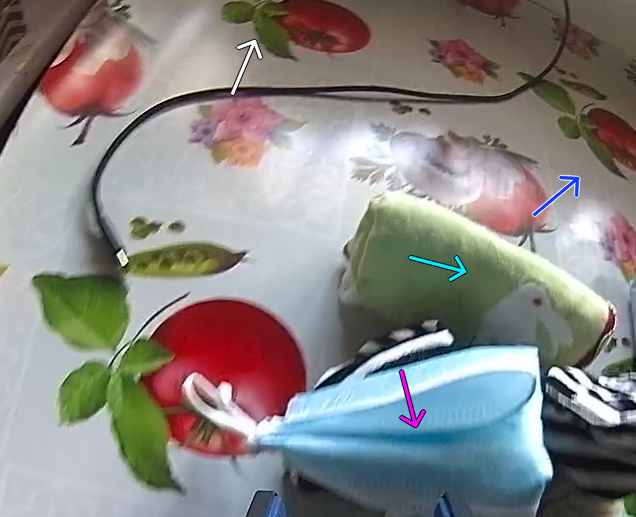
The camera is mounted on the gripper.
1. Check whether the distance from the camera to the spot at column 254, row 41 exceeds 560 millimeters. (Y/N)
N
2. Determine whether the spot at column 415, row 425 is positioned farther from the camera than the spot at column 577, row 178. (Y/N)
N
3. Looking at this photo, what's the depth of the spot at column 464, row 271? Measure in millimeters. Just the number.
188
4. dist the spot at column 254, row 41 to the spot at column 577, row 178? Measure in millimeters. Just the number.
226
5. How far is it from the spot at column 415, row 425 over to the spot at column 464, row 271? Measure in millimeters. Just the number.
77
